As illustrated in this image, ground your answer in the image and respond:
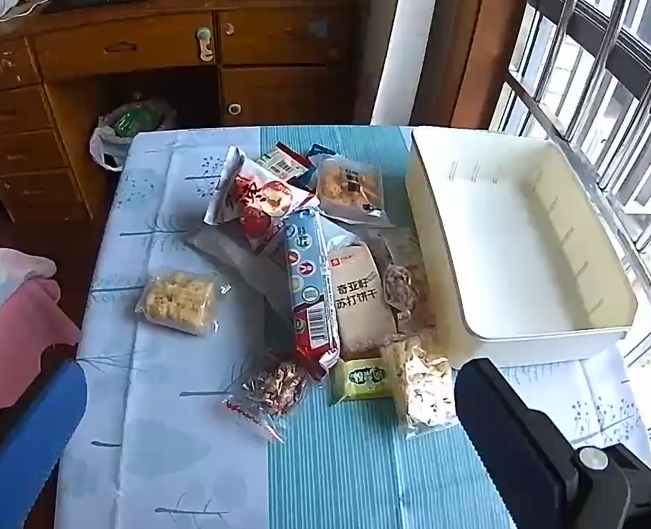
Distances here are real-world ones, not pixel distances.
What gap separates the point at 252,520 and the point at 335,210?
35.2cm

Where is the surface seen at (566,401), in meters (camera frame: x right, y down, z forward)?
(0.284, 0.160, 0.439)

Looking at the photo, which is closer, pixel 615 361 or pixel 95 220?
pixel 615 361

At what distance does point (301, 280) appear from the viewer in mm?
417

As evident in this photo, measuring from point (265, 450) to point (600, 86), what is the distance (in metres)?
0.695

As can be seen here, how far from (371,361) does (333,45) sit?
2.803 feet

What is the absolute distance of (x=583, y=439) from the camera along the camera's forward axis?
1.347 feet

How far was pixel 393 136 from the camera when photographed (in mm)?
691

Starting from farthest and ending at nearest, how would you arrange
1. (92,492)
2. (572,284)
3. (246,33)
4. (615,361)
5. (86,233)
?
(86,233), (246,33), (572,284), (615,361), (92,492)

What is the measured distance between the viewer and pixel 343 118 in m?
1.180

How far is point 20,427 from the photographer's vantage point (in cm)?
7.2

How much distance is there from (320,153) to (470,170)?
0.225 metres

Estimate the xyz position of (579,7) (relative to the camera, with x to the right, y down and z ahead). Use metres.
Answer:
(0.453, -0.418, 0.563)

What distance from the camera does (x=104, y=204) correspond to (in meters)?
1.407

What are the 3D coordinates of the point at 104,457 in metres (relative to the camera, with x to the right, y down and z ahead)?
(-0.204, 0.189, 0.353)

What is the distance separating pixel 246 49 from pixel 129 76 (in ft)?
2.084

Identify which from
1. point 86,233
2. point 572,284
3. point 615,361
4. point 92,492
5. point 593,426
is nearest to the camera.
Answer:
point 92,492

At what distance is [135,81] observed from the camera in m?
1.362

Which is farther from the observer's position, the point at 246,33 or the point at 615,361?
the point at 246,33

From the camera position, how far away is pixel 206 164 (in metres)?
0.610

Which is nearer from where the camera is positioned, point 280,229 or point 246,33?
point 280,229

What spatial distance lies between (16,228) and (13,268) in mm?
897

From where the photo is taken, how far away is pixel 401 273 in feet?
1.523
